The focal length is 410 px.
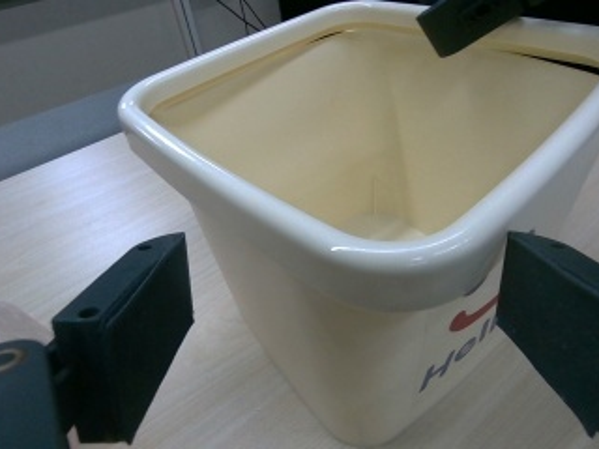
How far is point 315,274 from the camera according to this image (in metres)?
0.10

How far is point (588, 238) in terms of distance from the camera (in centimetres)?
28.7

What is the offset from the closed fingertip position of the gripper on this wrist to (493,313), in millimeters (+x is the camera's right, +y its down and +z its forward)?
(75, 33, 69)

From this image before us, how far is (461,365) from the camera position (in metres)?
0.20

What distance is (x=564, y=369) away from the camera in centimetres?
7.2

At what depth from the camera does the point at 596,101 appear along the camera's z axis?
140mm

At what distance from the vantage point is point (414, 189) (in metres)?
0.29

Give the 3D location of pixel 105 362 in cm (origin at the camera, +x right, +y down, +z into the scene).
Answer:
(-3.0, 2.2, 6.4)

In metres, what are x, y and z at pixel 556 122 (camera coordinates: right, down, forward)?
(0.124, -0.049, 0.191)

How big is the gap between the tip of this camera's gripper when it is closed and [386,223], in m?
0.21

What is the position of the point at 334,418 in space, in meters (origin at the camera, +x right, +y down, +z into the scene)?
(0.017, 0.093, 0.195)

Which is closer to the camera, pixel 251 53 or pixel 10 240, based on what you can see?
pixel 251 53

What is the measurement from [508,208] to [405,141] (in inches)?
7.26

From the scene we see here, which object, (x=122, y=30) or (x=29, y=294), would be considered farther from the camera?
(x=122, y=30)

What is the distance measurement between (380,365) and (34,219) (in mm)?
372

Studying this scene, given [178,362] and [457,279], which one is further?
[178,362]

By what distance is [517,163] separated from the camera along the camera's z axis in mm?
216

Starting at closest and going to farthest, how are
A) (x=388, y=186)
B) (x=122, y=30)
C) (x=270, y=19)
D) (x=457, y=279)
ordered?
(x=457, y=279), (x=388, y=186), (x=122, y=30), (x=270, y=19)

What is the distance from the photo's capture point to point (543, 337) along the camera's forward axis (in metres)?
0.08

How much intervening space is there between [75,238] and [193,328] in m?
0.16

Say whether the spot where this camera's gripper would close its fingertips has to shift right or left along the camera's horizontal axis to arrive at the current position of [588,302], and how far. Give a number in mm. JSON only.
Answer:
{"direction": "right", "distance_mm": 35}

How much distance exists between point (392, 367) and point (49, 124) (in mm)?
2518

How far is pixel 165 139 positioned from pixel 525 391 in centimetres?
21.9

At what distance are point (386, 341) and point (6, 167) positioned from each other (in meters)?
2.24

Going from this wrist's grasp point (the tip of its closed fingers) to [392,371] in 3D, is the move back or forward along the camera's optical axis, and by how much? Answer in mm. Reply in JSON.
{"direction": "forward", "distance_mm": 42}

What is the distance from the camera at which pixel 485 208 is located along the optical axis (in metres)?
0.10

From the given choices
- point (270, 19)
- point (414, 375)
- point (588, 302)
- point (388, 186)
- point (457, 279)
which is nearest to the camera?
point (588, 302)
